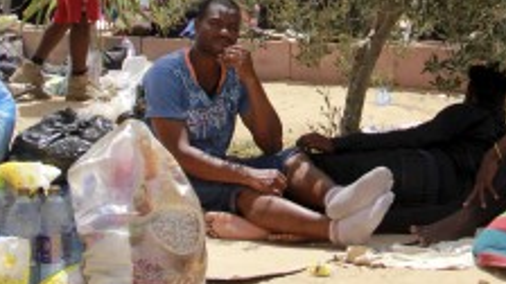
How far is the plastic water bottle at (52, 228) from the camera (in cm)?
435.9
